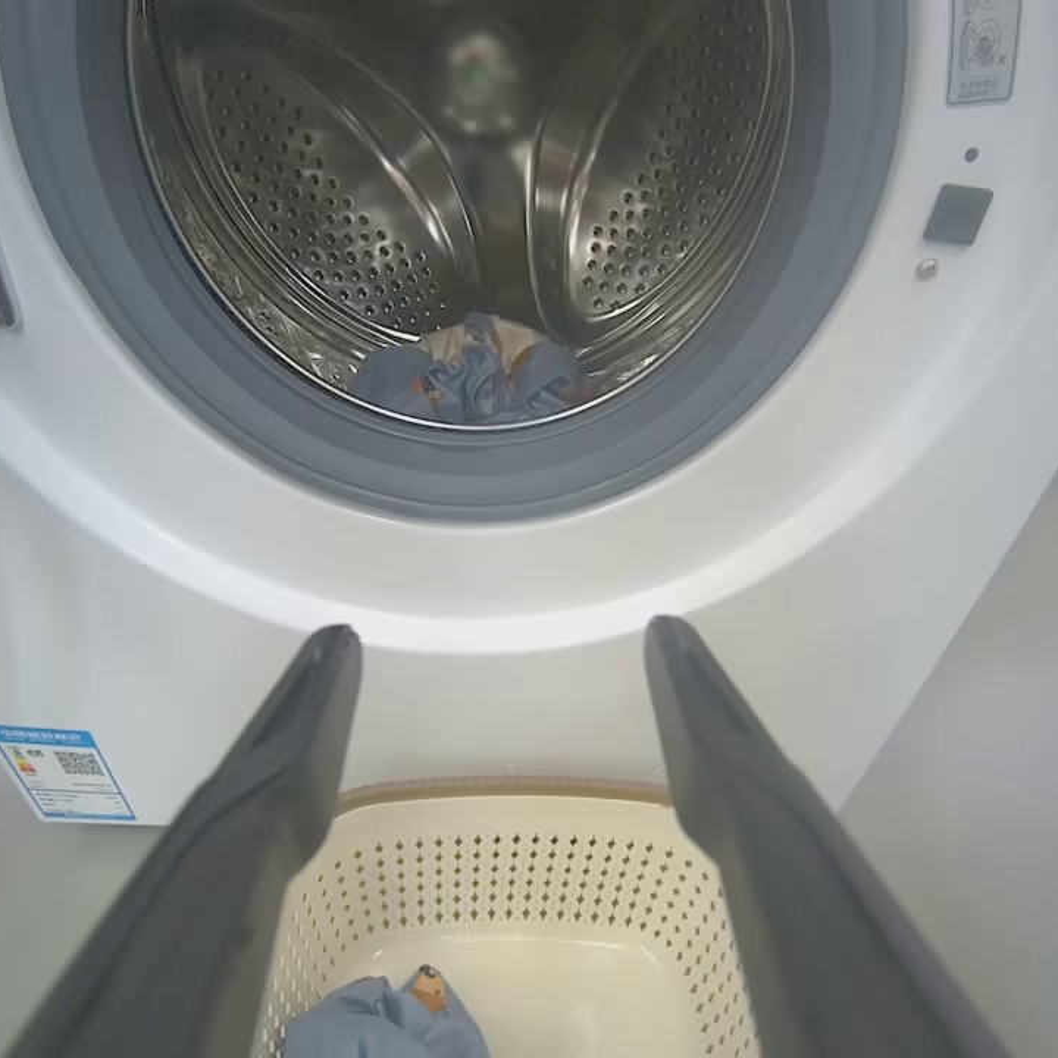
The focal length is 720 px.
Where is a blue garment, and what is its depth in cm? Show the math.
Position in the image: (369, 1023)
Opposite edges: (301, 1015), (468, 1015)
Apparent size = 468 − 301 = 167 px
Actual size ≈ 9.0 cm
Depth = focal length × actual size ÷ apparent size = 720 × 9.0 ÷ 167 = 38.8 cm
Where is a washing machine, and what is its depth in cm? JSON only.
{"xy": [16, 244], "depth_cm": 28.0}
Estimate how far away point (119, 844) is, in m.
0.514
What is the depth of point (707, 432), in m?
0.342
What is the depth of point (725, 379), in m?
0.327
